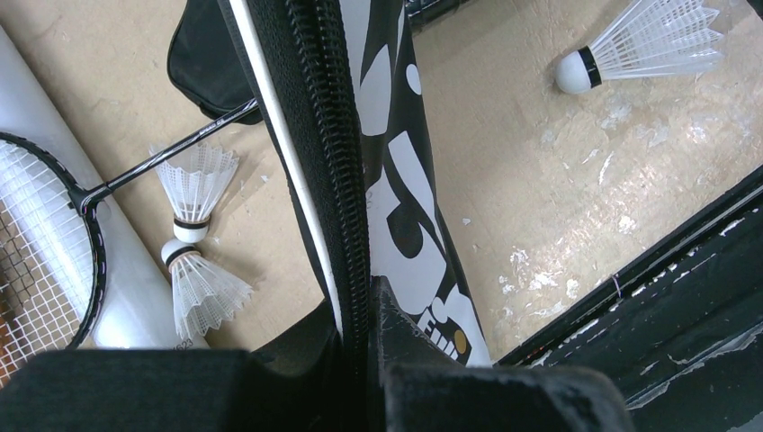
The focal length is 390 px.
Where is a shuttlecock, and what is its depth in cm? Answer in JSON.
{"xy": [210, 292], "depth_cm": 29.0}
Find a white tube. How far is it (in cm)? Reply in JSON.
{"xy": [136, 324], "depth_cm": 29.4}
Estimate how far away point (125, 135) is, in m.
0.337
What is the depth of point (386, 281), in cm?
15.6
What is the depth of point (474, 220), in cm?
28.6
